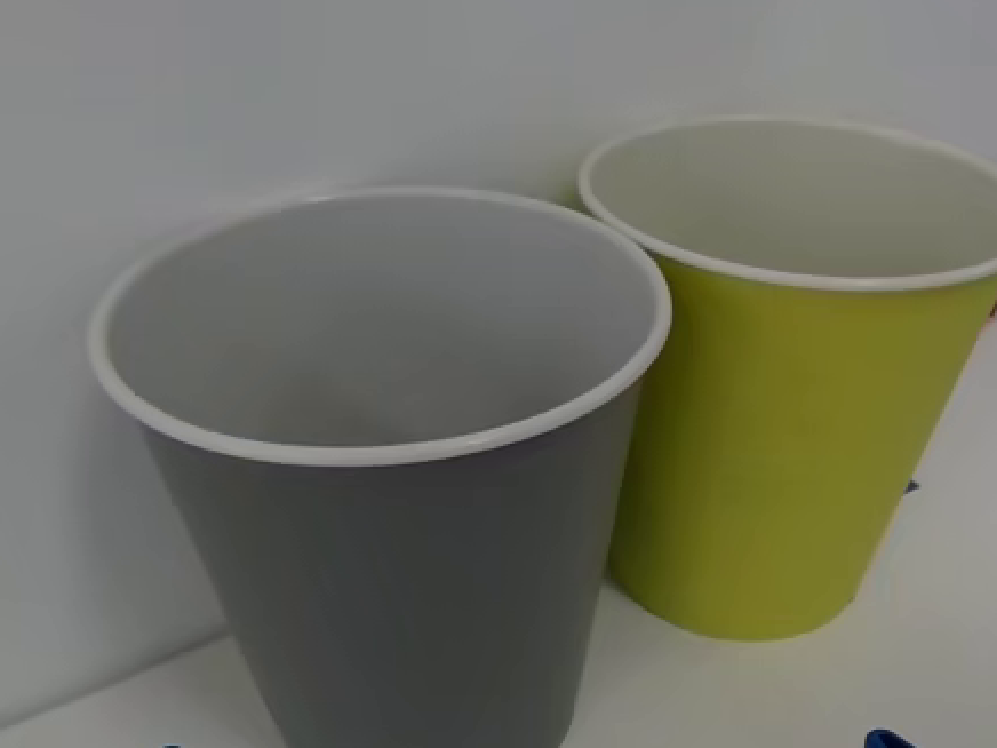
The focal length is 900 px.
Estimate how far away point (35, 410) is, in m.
0.379
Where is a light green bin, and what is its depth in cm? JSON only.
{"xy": [780, 440], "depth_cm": 40.2}
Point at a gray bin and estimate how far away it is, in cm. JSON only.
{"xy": [424, 575], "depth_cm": 30.0}
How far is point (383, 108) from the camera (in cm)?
39.6
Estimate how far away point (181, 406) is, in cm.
36.6
